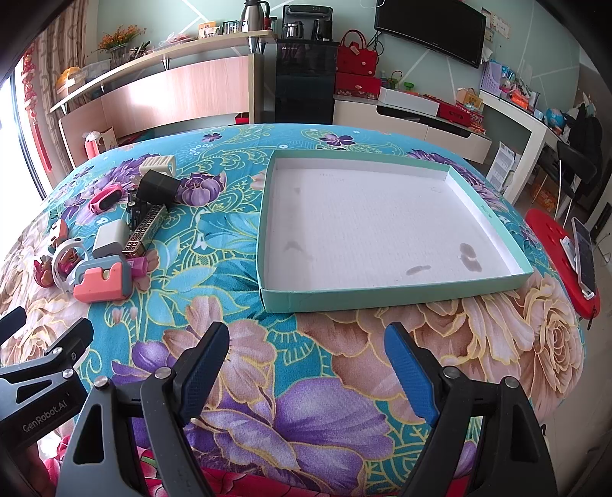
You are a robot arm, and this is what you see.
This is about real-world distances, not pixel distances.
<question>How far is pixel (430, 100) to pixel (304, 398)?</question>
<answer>69.2 in.</answer>
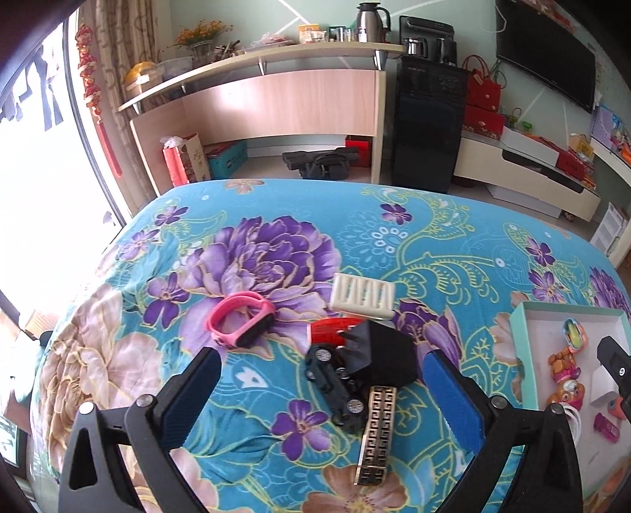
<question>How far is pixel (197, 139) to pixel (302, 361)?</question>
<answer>54.6 in.</answer>
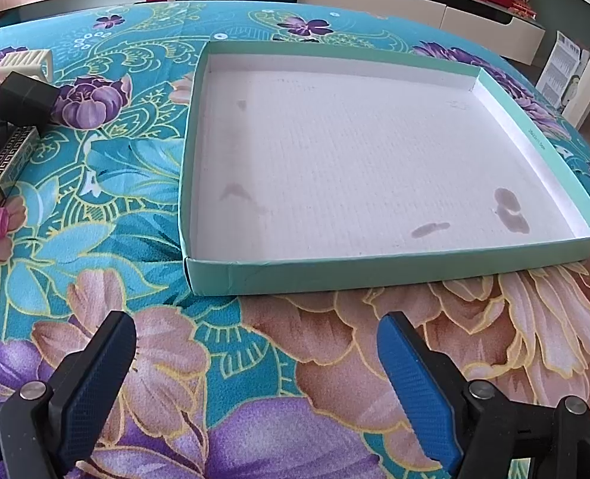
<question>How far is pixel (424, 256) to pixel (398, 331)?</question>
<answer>2.8 in.</answer>
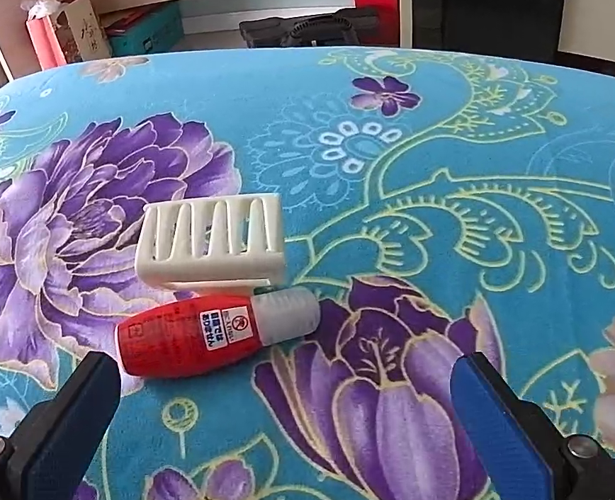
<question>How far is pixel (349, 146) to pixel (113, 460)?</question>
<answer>7.4 in.</answer>
